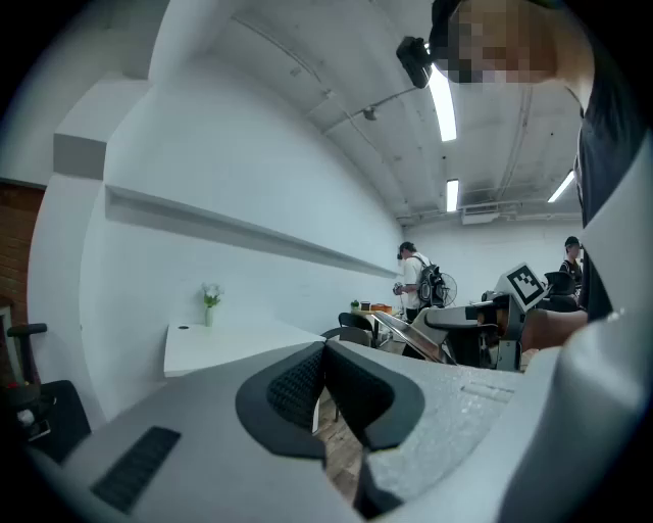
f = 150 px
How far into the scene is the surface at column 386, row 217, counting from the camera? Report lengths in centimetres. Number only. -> 356
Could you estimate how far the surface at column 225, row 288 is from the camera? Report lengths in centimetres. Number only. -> 101
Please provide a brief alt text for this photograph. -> A wide-angle view from a gripper shows a white-walled workspace with desks, chairs and several people.
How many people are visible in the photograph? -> Three people are visible in the photograph.
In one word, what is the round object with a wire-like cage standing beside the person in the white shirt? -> Fan
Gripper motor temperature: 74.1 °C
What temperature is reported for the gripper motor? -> The reported gripper motor temperature is 74.1 °C.
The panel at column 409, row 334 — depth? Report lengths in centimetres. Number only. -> 22
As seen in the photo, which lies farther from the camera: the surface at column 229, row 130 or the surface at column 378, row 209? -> surface at column 378, row 209
